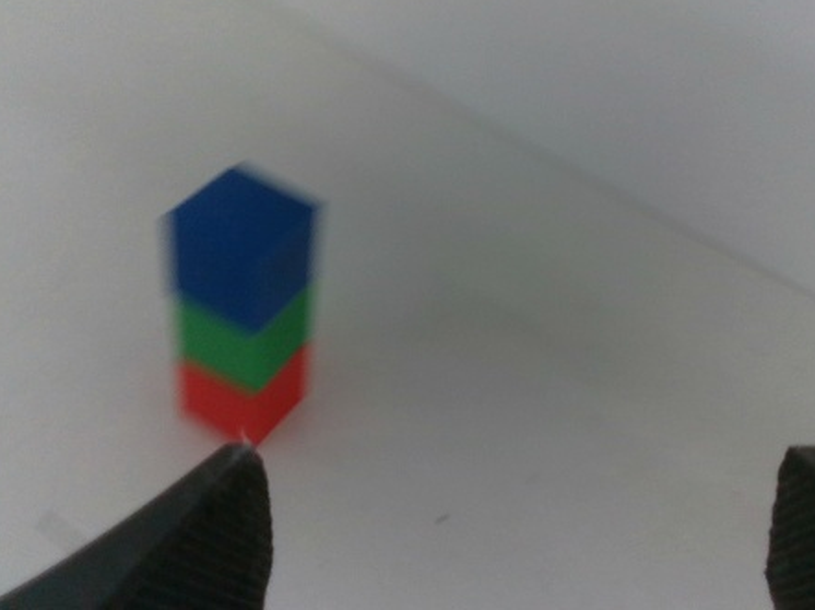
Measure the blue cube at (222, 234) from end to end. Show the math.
True size ≈ 7.4 cm
Edge pixels: (175, 209), (308, 281)
Size in the image = sqrt((308 - 175)^2 + (281 - 209)^2) = 151 px
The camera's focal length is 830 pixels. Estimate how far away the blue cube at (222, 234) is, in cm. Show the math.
Depth = focal length * true size / size in the image = 830 * 7.4 / 151 = 40.7 cm
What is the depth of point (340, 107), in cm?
68.2
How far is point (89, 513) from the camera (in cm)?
42.4
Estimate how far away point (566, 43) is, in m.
0.64
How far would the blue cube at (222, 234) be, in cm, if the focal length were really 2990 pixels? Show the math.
Depth = focal length * true size / size in the image = 2990 * 7.4 / 151 = 146.5 cm
